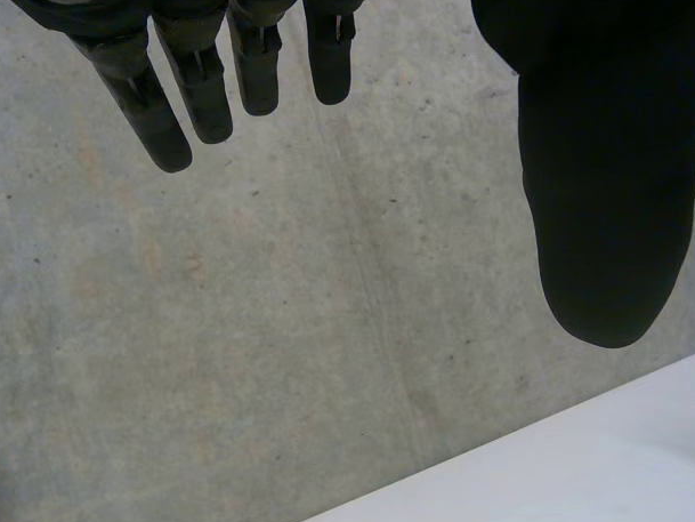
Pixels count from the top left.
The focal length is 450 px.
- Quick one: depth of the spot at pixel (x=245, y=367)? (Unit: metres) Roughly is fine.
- About 0.65 metres.
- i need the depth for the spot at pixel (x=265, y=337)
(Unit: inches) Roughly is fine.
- That's 26 inches.
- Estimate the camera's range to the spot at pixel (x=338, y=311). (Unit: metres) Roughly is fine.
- About 0.70 metres from the camera.
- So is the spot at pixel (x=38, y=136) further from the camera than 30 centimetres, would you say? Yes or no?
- yes
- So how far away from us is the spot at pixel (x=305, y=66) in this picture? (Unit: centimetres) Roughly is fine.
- The depth is 71 centimetres.
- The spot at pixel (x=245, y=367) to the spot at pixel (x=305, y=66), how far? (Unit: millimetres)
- Roughly 476 millimetres.
